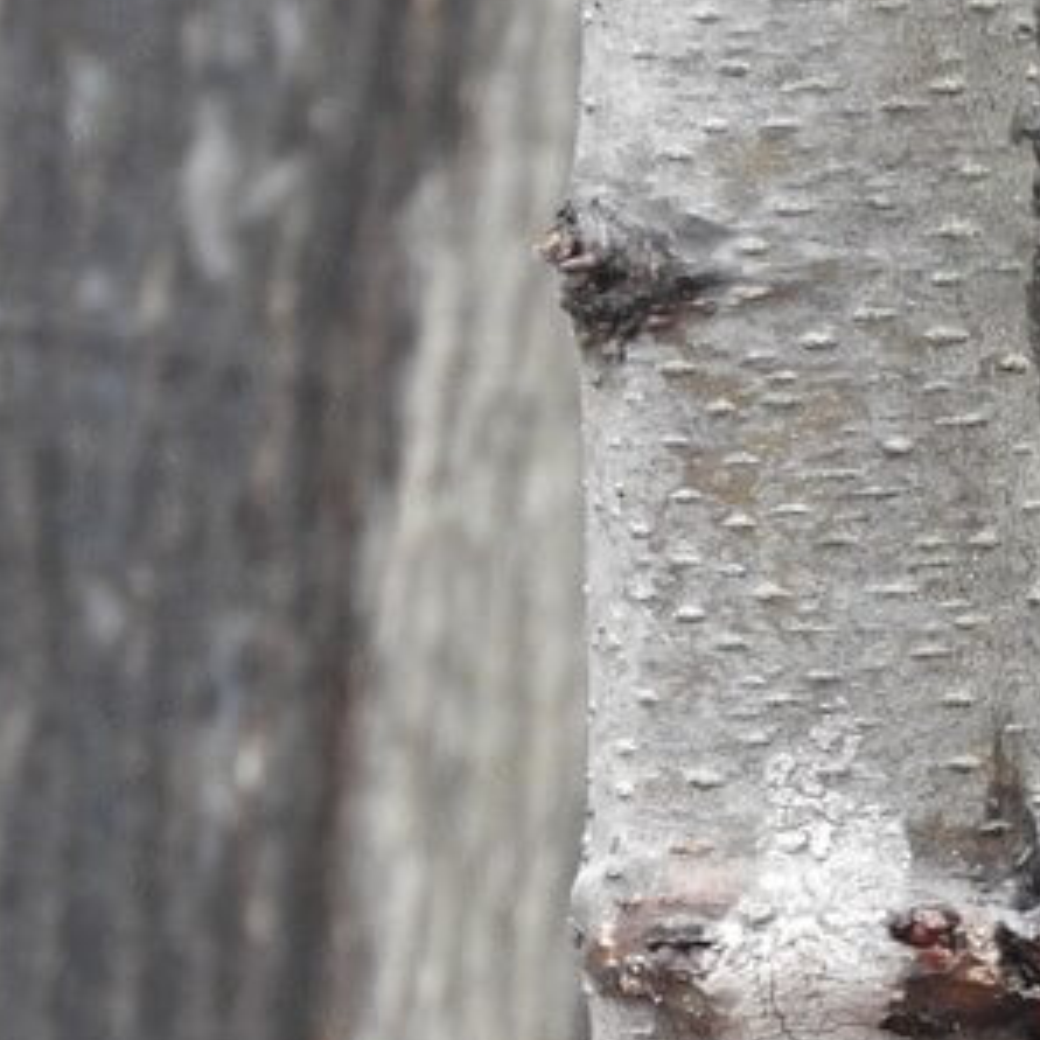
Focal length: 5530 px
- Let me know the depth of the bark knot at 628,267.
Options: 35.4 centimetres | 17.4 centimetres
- 35.4 centimetres
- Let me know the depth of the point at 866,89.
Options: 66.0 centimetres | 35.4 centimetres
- 35.4 centimetres
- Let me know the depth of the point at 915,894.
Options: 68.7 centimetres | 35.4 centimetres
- 35.4 centimetres
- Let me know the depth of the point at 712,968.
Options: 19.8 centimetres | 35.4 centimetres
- 35.4 centimetres
